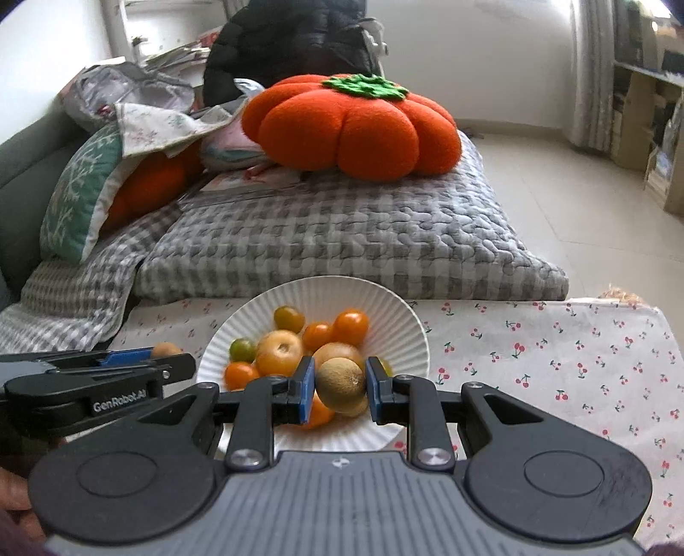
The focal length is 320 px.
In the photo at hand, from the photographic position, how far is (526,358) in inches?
10.95

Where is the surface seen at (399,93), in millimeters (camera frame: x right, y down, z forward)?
(97, -317, 437)

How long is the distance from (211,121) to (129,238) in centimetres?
39.8

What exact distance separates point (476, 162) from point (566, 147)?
5.866 ft

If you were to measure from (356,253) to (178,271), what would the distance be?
0.252 metres

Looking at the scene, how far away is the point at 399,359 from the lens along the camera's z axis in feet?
0.876

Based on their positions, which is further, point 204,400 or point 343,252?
point 343,252

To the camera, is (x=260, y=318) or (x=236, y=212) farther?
(x=236, y=212)

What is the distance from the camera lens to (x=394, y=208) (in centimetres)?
38.2

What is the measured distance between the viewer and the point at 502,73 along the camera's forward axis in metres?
1.547

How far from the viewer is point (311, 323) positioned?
306 mm

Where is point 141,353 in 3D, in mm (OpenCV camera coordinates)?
(-145, 46, 197)

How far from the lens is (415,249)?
34.8 centimetres

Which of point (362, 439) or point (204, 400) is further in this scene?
point (362, 439)

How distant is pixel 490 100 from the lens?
5.624 ft

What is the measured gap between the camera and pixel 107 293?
1.332 feet

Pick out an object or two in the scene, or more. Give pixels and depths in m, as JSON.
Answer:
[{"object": "white cherry-print cloth", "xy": [556, 351], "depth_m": 0.273}]

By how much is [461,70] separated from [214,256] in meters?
2.120
